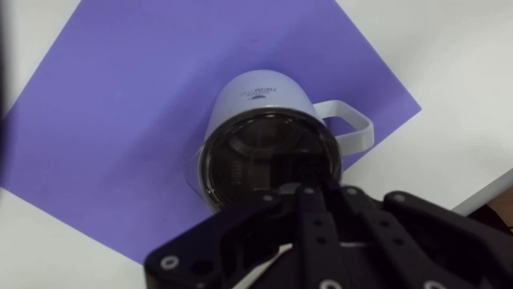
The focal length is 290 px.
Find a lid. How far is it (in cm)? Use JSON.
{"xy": [266, 131], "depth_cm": 17.0}
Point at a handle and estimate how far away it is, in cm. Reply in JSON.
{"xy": [355, 141], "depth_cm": 18.6}
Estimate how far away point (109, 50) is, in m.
0.237
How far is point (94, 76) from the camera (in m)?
0.245
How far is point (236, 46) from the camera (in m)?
0.239
